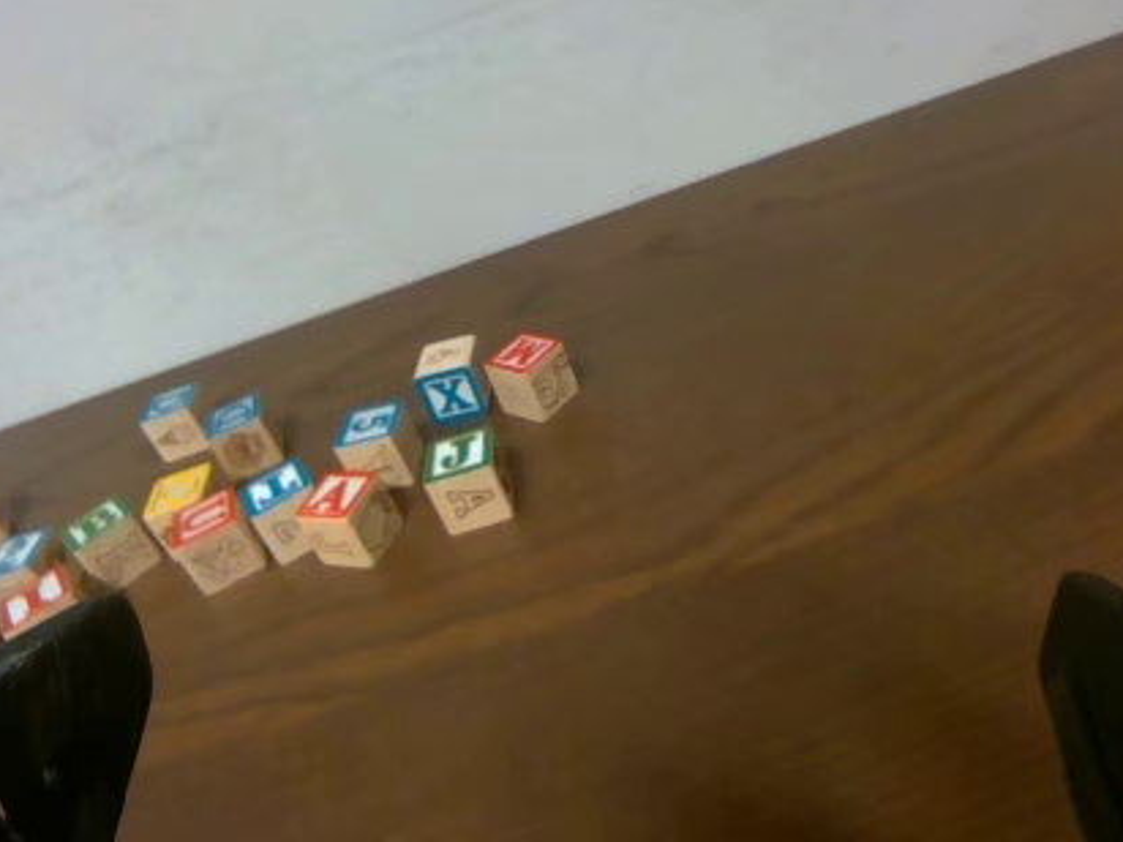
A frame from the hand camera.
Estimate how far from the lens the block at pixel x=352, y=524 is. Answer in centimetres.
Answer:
The depth is 37.0 centimetres.
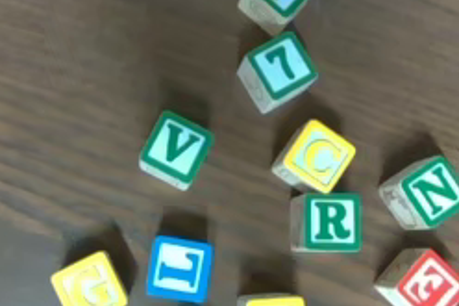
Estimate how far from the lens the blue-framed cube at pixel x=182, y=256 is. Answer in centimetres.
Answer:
The depth is 30.7 centimetres.
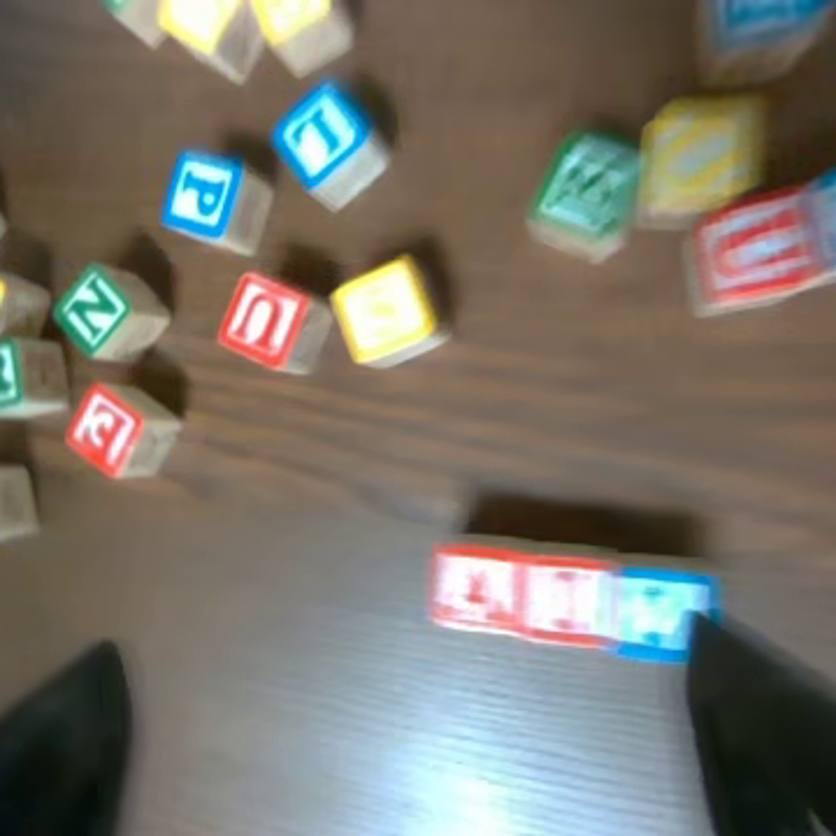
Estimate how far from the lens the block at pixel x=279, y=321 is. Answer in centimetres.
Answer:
The depth is 29.2 centimetres.
